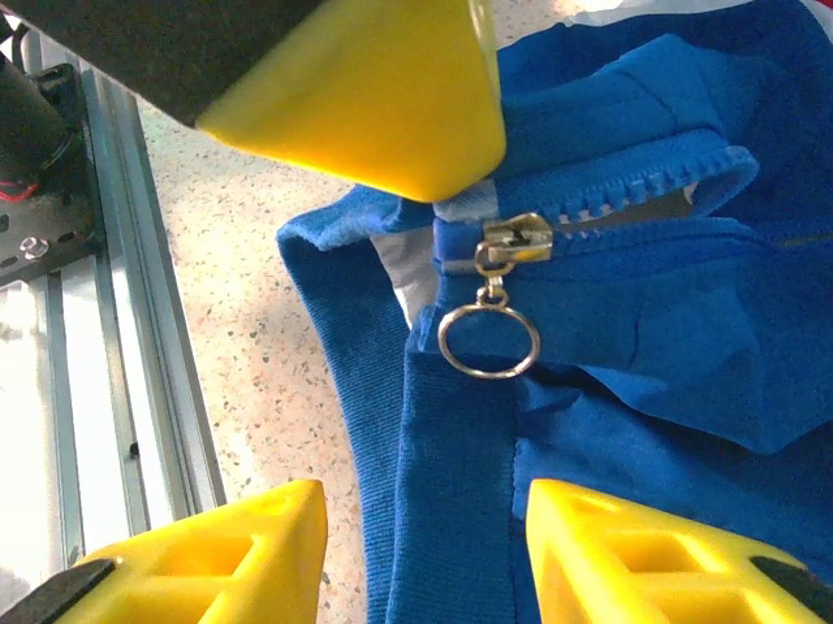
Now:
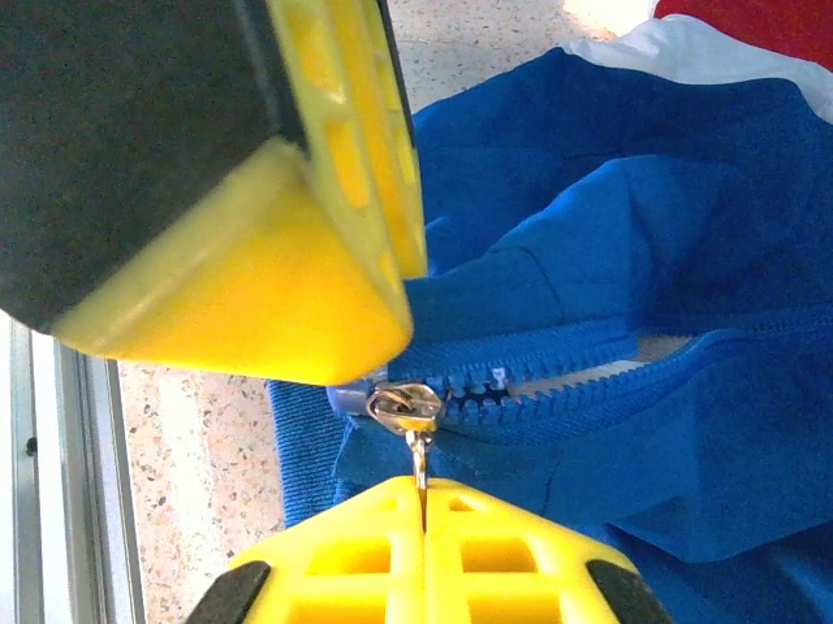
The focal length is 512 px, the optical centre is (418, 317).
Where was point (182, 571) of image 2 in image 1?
hidden
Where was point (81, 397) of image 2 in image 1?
[170, 402]
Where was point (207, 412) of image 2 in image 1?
[278, 401]
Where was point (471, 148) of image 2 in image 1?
hidden
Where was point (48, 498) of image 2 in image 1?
[153, 489]
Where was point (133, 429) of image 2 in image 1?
[216, 424]
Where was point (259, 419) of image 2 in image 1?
[324, 401]
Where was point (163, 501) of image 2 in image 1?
[249, 481]
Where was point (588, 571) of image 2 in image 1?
on the gripper
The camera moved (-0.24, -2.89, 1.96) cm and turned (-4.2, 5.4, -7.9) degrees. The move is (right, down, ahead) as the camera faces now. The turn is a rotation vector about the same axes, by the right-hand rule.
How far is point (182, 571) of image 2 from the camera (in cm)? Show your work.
Same point in image 1: hidden, so can't triangulate
Depth ≈ 18.7 cm
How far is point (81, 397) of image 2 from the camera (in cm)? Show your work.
Same point in image 1: (170, 402)
Lens distortion: small
With the camera's turn undone = (170, 402) rotated by (4.2, -5.4, 7.9) degrees = (102, 328)
Disparity in y = 328 - 397 = -69 px
Pixels from centre = 328 - 317 = 11 px
Depth = (focal length * move down - pixels from centre * move ahead) / disparity = (512 * (-2.89) - 11 * 1.96) / (-69) = (-1479.68 - 21.56) / (-69) = -1501.24 / (-69) = 21.8 cm
